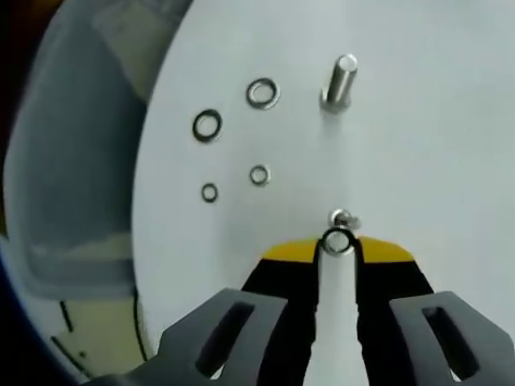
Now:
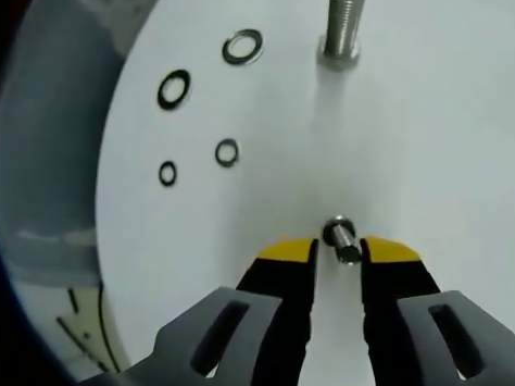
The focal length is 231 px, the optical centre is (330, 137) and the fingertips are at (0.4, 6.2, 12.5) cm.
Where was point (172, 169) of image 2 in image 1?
[213, 189]
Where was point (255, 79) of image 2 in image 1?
[275, 120]
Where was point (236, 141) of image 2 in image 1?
[265, 167]
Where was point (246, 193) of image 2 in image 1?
[273, 206]
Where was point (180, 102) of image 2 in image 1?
[215, 137]
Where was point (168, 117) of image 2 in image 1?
[205, 148]
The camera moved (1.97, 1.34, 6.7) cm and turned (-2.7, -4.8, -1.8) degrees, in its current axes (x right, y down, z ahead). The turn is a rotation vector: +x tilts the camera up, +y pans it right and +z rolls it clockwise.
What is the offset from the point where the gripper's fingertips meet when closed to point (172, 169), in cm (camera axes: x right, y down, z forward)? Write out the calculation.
Same point in image 1: (213, 189)
Lens distortion: too large to triangulate
Depth by eye ≈ 13.9 cm
Right of the camera ≈ -11.7 cm
Down from the camera ≈ 2.4 cm
Offset = (right, down, depth) − fingertips = (-11.7, 2.4, 13.9) − (0.4, 6.2, 12.5) = (-12.1, -3.8, 1.4) cm
Between the fingers? no
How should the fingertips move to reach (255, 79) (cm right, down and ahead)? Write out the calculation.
Same point in image 1: (275, 120)
Lens distortion: small
With the camera's turn undone = (275, 120) rotated by (2.7, 4.8, 1.8) degrees = (296, 108)
Parallax in x = 296 − 255 = 41 px
Pixels from centre = 296 − 330 = -34 px
Depth = (focal length × move right − pixels from centre × move ahead) / parallax = (231 × 1.97 − (-34) × 6.7) / 41 = (455.07 − (-227.8)) / 41 = 682.87 / 41 = 16.7 cm
Right of the camera ≈ -5.8 cm
Down from the camera ≈ -4.4 cm
Offset = (right, down, depth) − fingertips = (-5.8, -4.4, 16.7) − (0.4, 6.2, 12.5) = (-6.2, -10.6, 4.2) cm
Between the fingers? no
